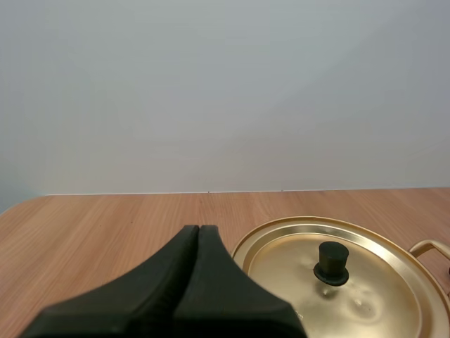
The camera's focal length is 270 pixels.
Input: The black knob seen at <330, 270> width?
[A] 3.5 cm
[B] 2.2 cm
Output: B
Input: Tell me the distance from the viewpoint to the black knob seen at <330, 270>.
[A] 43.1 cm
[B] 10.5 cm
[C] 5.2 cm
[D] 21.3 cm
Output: D
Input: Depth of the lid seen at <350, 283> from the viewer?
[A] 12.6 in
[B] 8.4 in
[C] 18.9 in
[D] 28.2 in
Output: B
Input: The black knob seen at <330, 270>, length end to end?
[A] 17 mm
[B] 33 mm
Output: B
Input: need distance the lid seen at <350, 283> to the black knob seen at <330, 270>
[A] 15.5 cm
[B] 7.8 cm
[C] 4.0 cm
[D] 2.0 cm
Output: D
